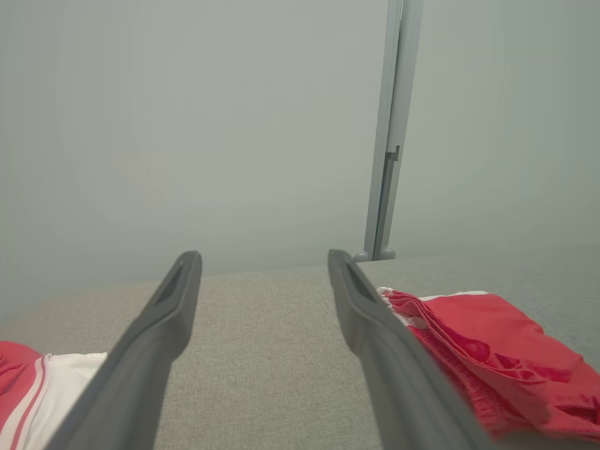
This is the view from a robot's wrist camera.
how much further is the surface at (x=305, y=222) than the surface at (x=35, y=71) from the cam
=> Around 9.7 inches deeper.
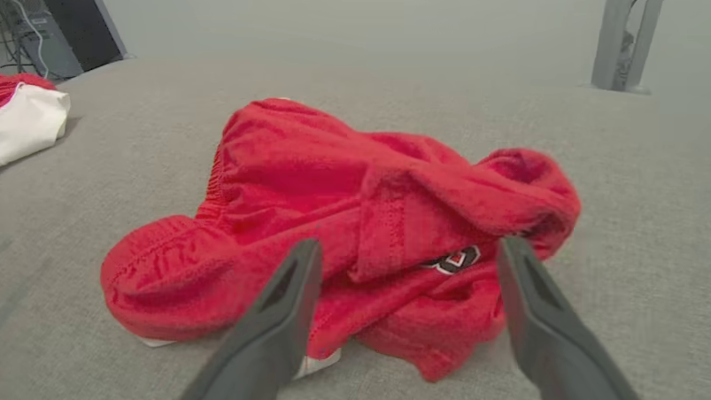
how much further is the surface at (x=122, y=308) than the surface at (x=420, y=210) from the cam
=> Around 1.6 inches deeper.
